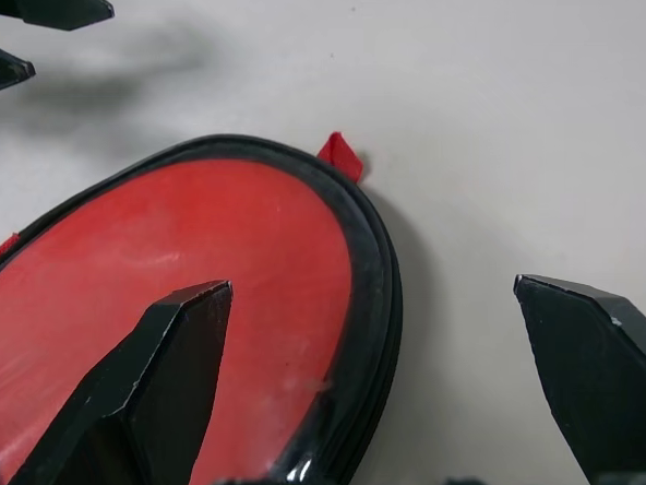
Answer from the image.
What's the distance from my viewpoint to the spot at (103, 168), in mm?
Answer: About 230 millimeters
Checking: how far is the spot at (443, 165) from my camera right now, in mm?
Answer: About 180 millimeters
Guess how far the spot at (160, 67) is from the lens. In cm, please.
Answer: About 26.8 centimeters
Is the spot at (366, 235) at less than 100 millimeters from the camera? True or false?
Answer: False
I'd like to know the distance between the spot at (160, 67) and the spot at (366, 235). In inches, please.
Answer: About 7.8 inches
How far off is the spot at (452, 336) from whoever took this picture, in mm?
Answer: About 136 millimeters
